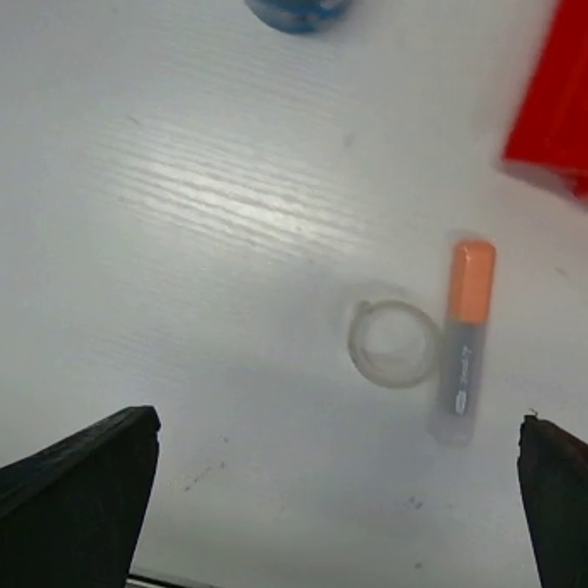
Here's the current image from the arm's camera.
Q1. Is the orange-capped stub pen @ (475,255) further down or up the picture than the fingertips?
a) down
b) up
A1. b

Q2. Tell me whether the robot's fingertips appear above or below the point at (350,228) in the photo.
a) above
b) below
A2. b

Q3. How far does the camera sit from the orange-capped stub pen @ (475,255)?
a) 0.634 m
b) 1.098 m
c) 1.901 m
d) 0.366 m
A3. d

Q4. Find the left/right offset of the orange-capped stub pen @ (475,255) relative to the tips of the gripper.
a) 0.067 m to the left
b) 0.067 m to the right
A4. b

